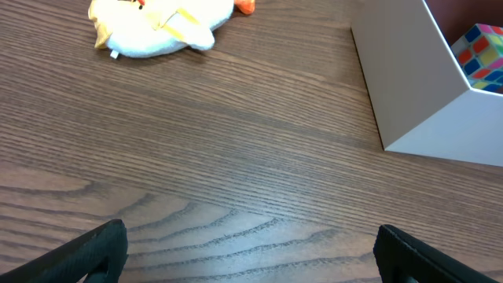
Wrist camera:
(1) Which piece, left or right, would the white duck toy at (145, 27) land in if the picture were sliced top to bottom at a point between the white duck toy at (145, 27) and the colour cube at (477, 48)?
Solution: left
(2) Would the colour cube at (477, 48) appear on the left or right if this photo were shown mirrored?
Solution: left
